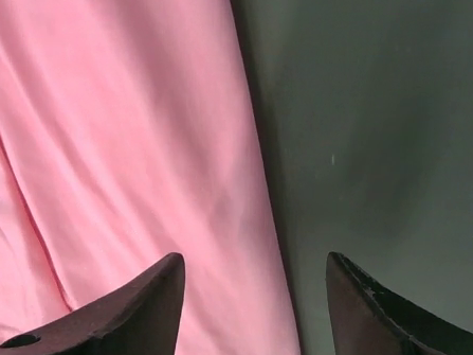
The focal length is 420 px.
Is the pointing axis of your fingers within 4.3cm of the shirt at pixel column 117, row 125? No.
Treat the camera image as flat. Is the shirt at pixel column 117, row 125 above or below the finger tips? Above.
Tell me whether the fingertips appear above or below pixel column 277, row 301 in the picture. Above.
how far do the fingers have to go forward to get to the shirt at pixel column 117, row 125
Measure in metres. 0.054m forward.
